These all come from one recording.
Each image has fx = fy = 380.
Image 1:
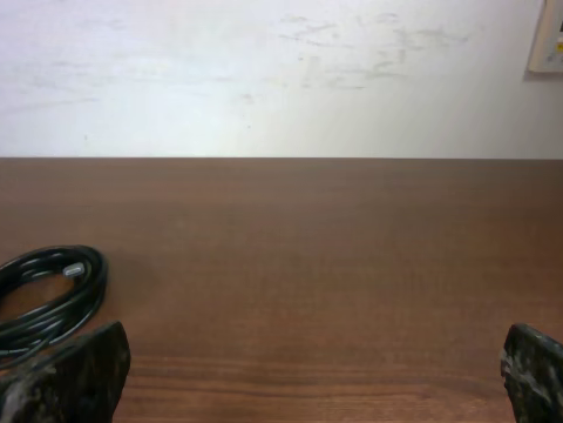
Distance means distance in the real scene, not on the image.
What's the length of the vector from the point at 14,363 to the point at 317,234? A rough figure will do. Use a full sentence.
The distance from the point at 14,363 to the point at 317,234 is 30 centimeters.
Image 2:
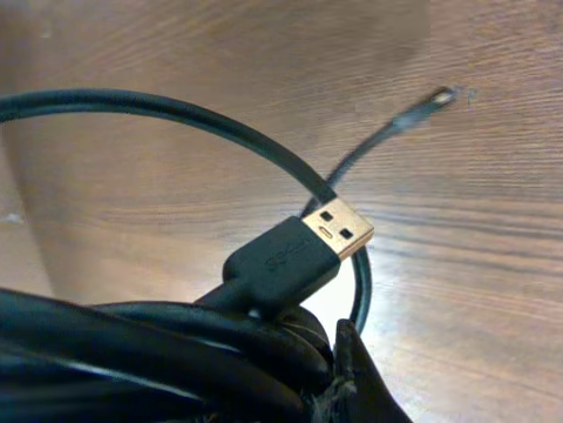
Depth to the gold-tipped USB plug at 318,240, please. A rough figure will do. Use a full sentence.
Seen from the camera, the gold-tipped USB plug at 318,240 lies at a depth of 11 centimeters.
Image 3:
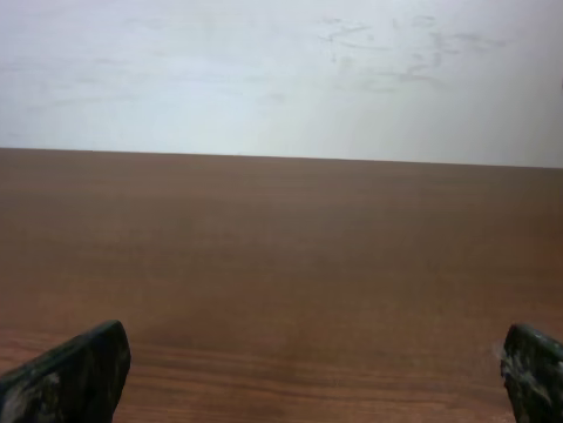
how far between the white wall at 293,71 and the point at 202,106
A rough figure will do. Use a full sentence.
In the real scene, the white wall at 293,71 and the point at 202,106 are separated by 16 centimeters, point to point.
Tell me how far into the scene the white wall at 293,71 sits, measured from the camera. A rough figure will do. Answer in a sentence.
The distance from the camera to the white wall at 293,71 comes out to 58 centimeters.
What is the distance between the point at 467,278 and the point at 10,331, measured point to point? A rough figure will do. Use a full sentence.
The Euclidean distance from the point at 467,278 to the point at 10,331 measures 42 centimeters.
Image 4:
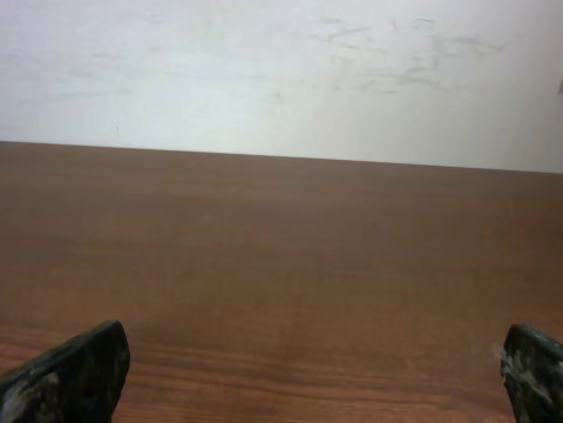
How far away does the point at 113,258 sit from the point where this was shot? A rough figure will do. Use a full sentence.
Seen from the camera, the point at 113,258 lies at a depth of 41 centimeters.
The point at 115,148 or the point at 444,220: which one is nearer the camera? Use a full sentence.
Of the point at 115,148 and the point at 444,220, the shallower in depth is the point at 444,220.
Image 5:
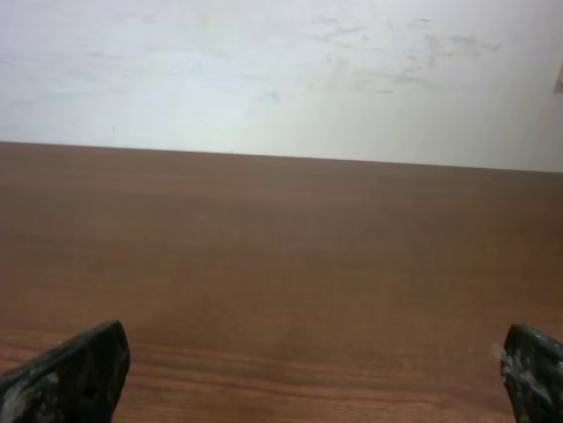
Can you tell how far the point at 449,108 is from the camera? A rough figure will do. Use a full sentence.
The estimated depth of the point at 449,108 from the camera is 57 centimeters.
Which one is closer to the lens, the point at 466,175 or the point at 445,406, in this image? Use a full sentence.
Of the point at 466,175 and the point at 445,406, the lower depth value goes to the point at 445,406.
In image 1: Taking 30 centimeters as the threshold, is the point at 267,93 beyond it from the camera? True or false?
true
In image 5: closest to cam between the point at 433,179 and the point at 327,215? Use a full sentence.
Of the point at 327,215 and the point at 433,179, the one nearer the lens is the point at 327,215.
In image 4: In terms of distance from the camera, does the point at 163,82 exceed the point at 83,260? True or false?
true
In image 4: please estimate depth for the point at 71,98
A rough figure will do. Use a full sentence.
The distance from the camera to the point at 71,98 is 64 centimeters.
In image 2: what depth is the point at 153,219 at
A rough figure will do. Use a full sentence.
The camera sees the point at 153,219 at a depth of 42 centimeters.
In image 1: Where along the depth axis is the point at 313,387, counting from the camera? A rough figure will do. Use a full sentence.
From the lens, the point at 313,387 is about 28 centimeters away.
